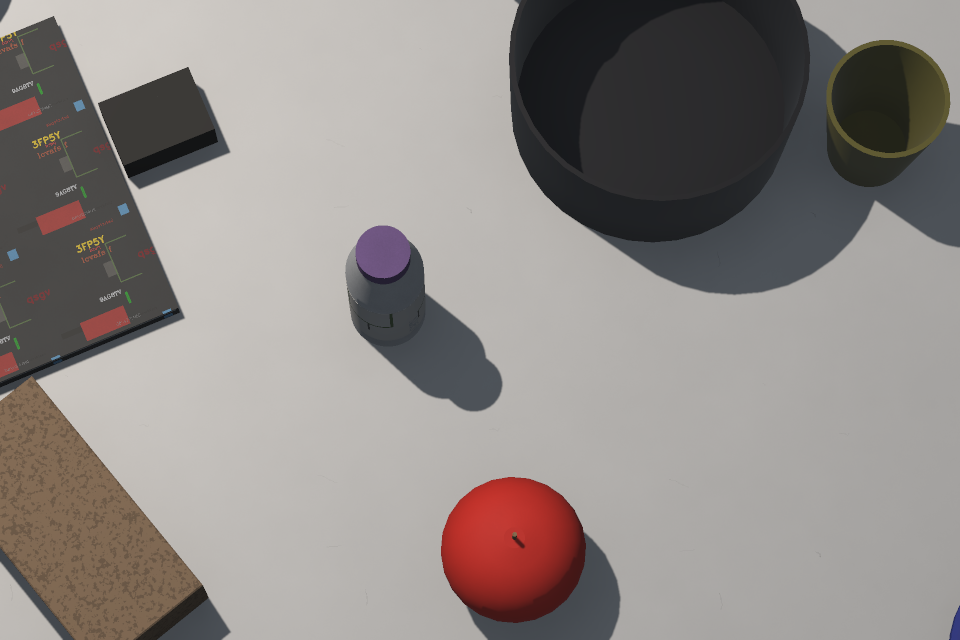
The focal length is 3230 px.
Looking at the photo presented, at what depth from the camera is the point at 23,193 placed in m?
1.885

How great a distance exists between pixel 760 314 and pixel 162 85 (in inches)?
14.72

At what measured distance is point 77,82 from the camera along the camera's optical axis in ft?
6.241

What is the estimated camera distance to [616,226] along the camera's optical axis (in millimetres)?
1868

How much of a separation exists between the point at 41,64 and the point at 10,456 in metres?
0.246

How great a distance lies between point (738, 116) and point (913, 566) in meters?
0.285

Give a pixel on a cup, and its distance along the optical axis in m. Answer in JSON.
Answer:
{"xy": [883, 110], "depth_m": 1.904}

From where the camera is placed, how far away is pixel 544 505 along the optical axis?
178.3 centimetres

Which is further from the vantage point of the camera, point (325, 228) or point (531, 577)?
point (325, 228)

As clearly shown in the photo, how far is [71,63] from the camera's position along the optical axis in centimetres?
190.5

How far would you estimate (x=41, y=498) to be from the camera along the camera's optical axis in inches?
71.13

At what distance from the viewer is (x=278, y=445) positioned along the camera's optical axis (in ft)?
6.104

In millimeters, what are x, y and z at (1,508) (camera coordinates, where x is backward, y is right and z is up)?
(-1805, -268, -105)

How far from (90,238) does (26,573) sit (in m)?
0.207

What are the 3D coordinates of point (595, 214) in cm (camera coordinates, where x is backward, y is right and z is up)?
(-185.9, 6.7, 6.1)

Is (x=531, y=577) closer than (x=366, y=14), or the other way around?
(x=531, y=577)

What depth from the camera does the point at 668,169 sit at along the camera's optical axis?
74.74 inches
